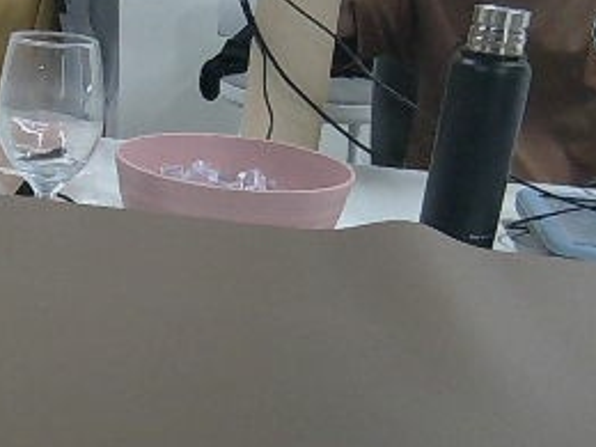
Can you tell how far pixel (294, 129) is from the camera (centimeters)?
126.9 cm

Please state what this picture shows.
The picture shows a stemmed glass, a pink bowl holding clear pieces, and a dark bottle with a metallic cap on a white surface, partly hidden by a large grey-brown surface in the foreground.

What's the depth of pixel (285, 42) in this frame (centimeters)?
124.5 cm

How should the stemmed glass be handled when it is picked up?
Gently and upright, without squeezing hard.

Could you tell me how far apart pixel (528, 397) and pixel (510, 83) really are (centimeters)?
54.6 cm

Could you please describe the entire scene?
A plain grey-brown surface fills the lower part of the view and hides the bases of several objects behind it. Beyond it, a clear stemmed glass stands on the left, a pink bowl containing transparent pieces is near the middle, and a dark bottle with a shiny metallic cap stands on the right. Black cables run through the background, where brown fabric is also visible.

